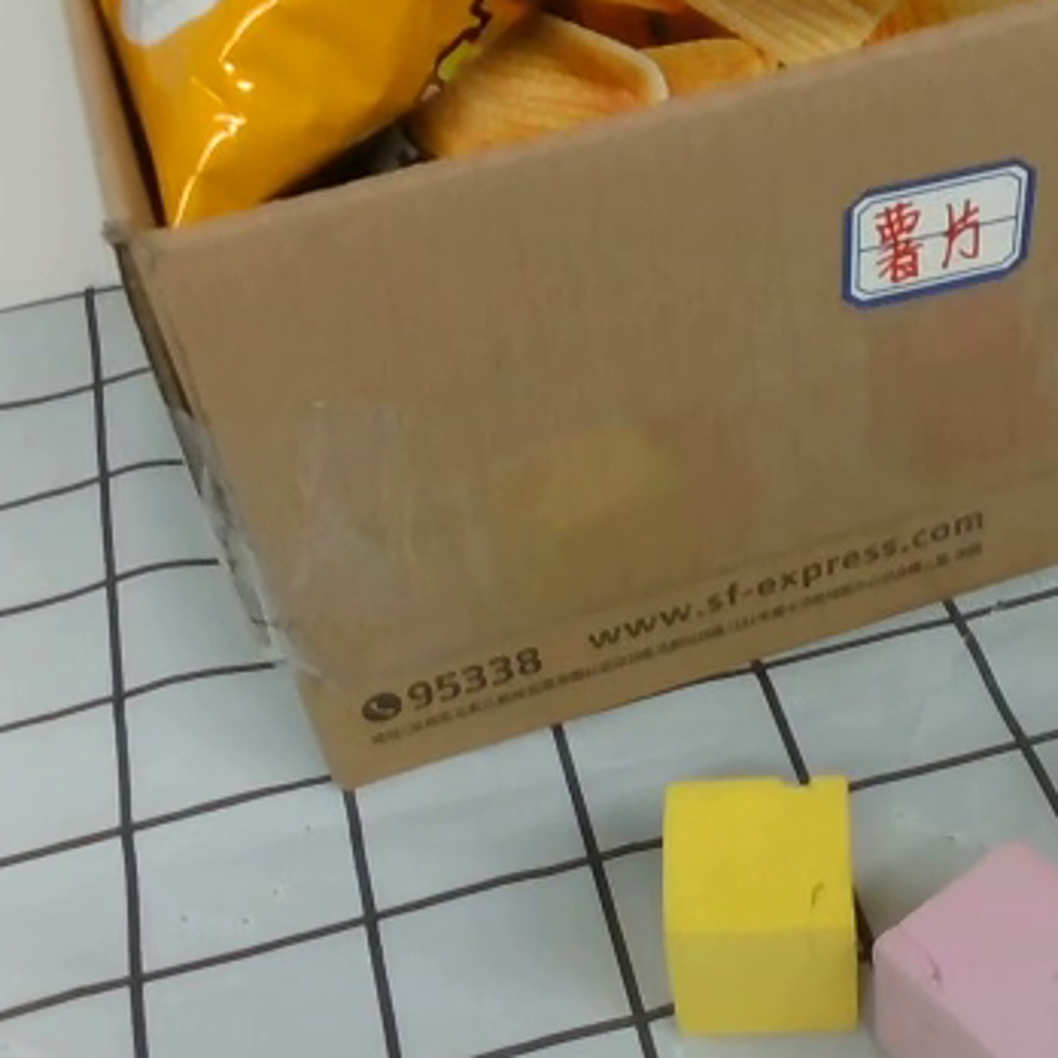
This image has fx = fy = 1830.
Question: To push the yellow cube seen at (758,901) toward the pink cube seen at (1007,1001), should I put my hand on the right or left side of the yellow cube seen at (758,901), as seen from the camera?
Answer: left

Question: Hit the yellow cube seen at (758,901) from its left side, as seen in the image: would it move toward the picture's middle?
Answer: no

